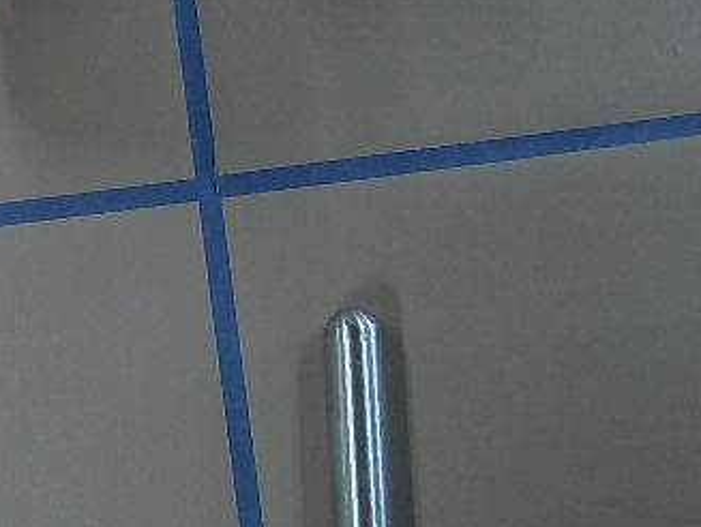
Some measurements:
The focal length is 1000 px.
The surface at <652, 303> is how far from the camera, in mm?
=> 440 mm
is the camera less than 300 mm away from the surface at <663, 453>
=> no
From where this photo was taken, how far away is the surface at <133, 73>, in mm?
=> 423 mm
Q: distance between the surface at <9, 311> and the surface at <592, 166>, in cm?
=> 25.6 cm
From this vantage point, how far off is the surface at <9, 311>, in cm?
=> 41.0 cm
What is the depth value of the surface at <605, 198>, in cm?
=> 44.1 cm
